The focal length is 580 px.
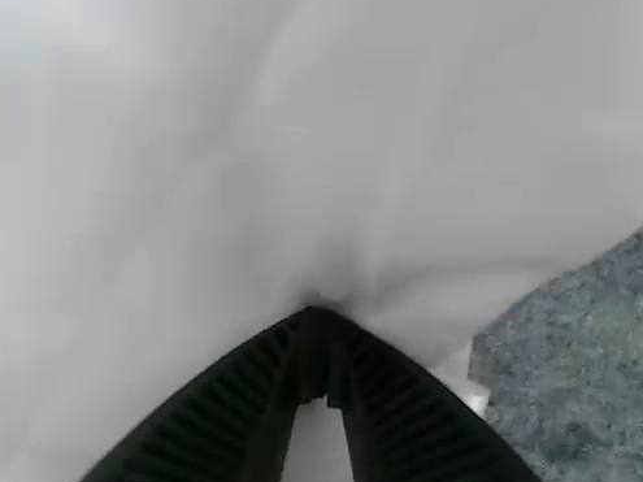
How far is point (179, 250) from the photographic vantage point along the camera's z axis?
134 millimetres

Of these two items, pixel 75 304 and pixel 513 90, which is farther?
pixel 75 304

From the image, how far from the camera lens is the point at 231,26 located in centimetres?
11.3

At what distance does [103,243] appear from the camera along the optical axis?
134mm

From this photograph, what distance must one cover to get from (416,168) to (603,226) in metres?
0.043

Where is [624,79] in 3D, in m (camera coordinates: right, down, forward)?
(0.059, -0.032, 0.111)

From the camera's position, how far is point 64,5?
11.4 cm

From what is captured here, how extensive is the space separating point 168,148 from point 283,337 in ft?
0.150

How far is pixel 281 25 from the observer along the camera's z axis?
0.370ft

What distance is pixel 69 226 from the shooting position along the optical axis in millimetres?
133

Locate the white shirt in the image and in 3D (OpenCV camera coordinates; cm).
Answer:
(264,113), at (-1.2, -2.6, 12.0)

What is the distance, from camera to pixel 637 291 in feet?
0.418

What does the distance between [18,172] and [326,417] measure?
0.290 feet

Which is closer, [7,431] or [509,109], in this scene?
[509,109]

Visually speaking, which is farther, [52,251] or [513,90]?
[52,251]

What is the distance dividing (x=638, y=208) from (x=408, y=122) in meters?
0.053

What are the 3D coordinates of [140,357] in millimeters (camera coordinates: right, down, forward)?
(-43, 28, 145)

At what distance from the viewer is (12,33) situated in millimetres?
116
